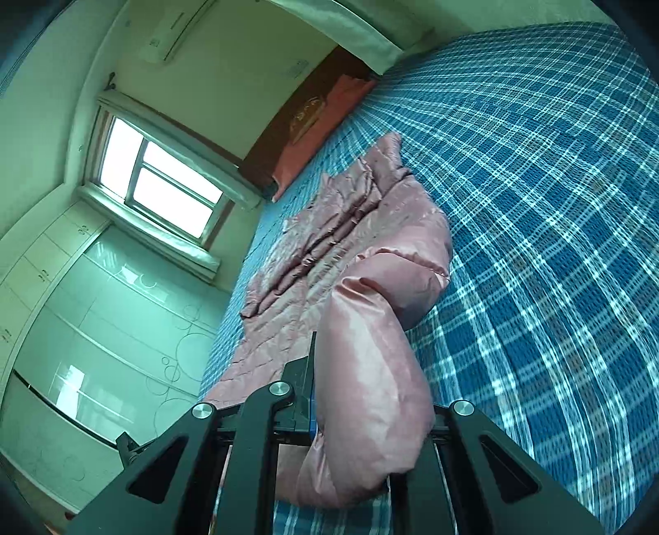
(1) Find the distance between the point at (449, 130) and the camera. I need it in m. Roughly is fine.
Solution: 0.30
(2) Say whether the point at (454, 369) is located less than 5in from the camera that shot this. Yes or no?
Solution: no
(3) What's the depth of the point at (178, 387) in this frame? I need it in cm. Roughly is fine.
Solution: 161
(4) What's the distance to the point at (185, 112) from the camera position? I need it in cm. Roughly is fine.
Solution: 145
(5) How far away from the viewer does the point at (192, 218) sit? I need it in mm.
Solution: 2115
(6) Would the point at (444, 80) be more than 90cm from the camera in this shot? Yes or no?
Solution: no
